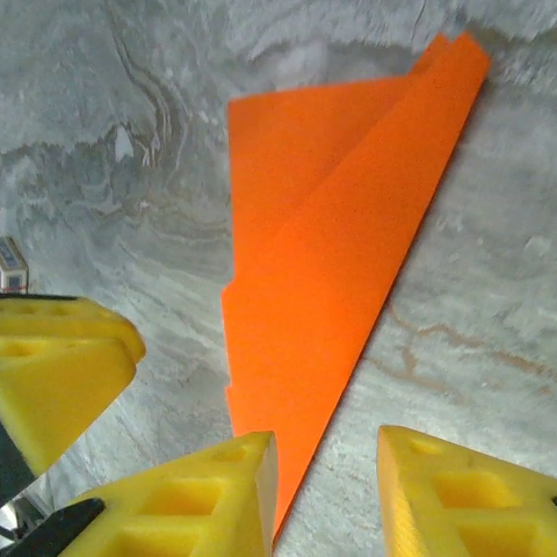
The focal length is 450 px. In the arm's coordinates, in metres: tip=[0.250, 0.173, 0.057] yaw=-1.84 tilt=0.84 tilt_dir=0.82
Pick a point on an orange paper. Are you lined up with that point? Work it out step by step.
Orange paper: at (338, 165)
Where the gripper would land, going straight down: (438, 395)
Error right in the picture ≈ -0.027 m
Error up in the picture ≈ 0.065 m
Picture right, in the arm's axes = (cos(yaw), sin(yaw)) = (cos(-1.84), sin(-1.84)) = (-0.266, -0.964)
Picture up, in the arm's axes = (-sin(yaw), cos(yaw)) = (0.964, -0.266)
Move = error right × picture right + error up × picture up = -0.027 × (-0.266, -0.964) + 0.065 × (0.964, -0.266) = (0.070, 0.009) m
New position = tip + move = (0.250, 0.173) + (0.070, 0.009) = (0.320, 0.182) m
Distance to move = √(0.070² + 0.009²) = 0.071 m
Lined up (within 0.02 m)? 0.071 ≥ 0.02, so no
